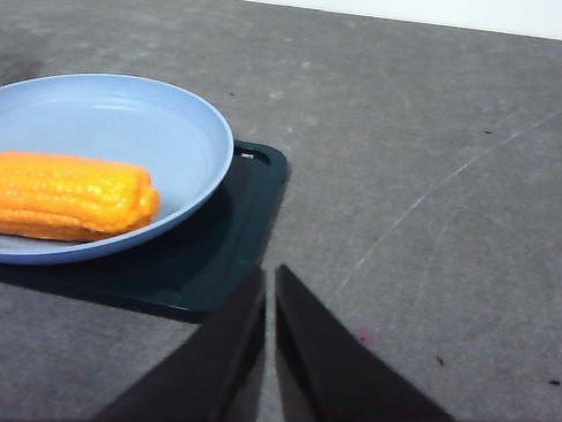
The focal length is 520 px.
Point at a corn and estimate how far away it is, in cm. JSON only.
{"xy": [32, 194], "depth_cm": 26.3}
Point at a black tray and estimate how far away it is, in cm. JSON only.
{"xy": [178, 275], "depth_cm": 27.7}
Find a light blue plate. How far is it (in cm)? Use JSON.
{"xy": [149, 123], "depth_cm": 38.6}
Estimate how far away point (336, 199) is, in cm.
34.8
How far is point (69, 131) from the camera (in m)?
0.379
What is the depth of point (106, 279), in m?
0.270
